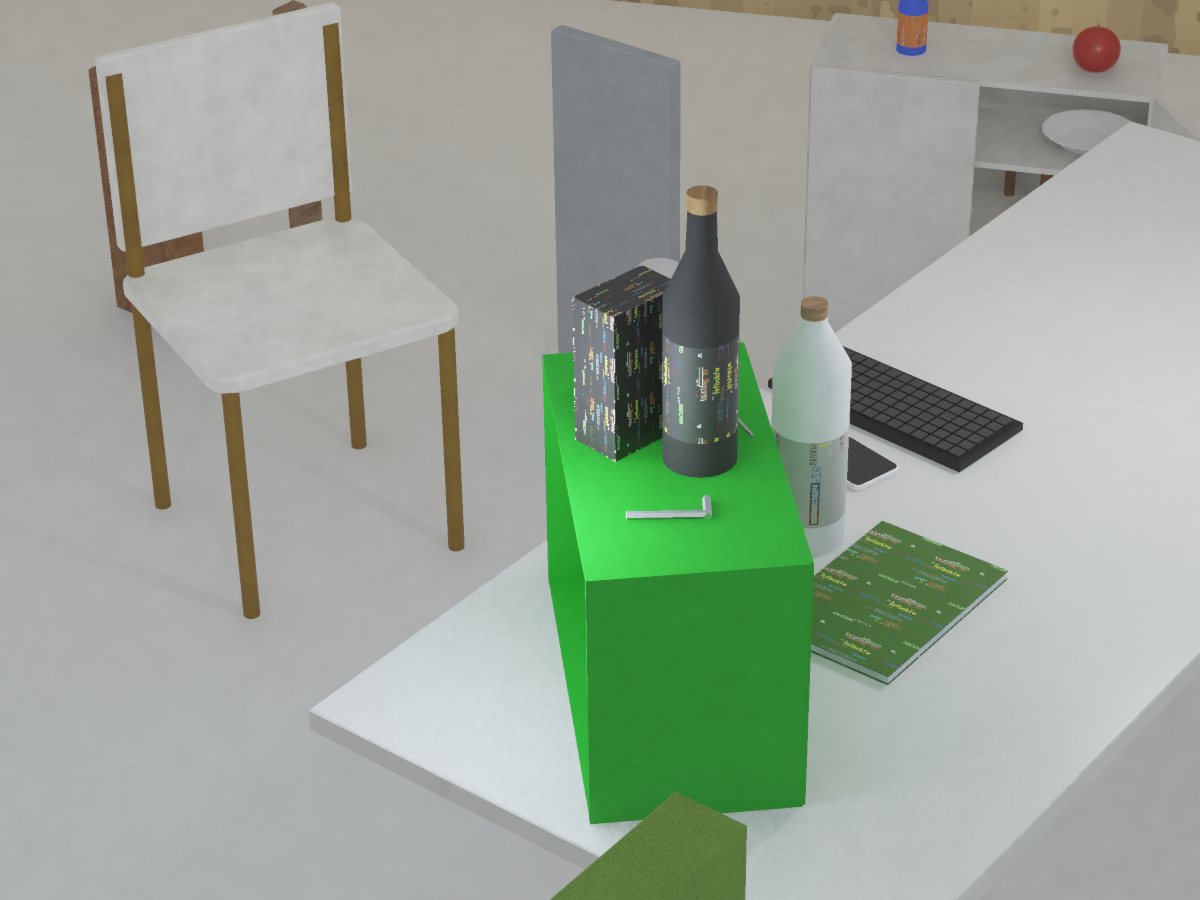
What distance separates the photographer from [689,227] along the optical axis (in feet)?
8.642

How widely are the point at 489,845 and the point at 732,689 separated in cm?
139.8

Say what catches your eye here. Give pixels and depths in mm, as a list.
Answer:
- hex key (674, 514): 2685 mm

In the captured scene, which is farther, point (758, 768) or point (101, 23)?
point (101, 23)

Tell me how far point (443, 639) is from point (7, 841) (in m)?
1.277

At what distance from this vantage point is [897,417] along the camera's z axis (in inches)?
133.11

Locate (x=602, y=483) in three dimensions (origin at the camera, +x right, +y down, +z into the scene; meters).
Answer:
(0.003, 0.034, 2.745)

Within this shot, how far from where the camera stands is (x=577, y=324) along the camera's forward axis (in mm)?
2736

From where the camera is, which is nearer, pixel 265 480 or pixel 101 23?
pixel 265 480

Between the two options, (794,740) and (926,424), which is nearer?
(794,740)

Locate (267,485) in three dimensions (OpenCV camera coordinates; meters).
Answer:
(-0.588, 0.063, 4.840)

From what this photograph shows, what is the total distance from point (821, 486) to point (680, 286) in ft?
1.712

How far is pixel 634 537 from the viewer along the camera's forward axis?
2.663 meters

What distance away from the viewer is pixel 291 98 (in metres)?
4.539

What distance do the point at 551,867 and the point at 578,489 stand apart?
4.455 ft

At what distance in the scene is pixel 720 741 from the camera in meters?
2.723

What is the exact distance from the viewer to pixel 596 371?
274.2 centimetres

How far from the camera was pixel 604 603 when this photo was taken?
261.7 centimetres
